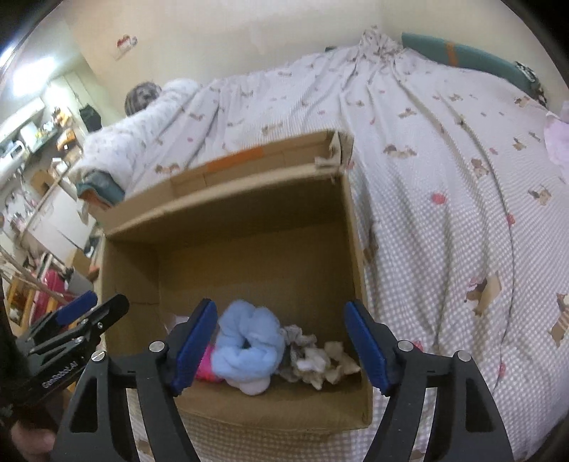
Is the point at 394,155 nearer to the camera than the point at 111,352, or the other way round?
the point at 111,352
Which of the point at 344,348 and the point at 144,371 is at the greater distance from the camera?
Farther: the point at 344,348
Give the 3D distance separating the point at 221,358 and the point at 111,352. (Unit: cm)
It comes to 15.6 centimetres.
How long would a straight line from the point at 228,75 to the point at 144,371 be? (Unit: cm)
About 169.0 centimetres.
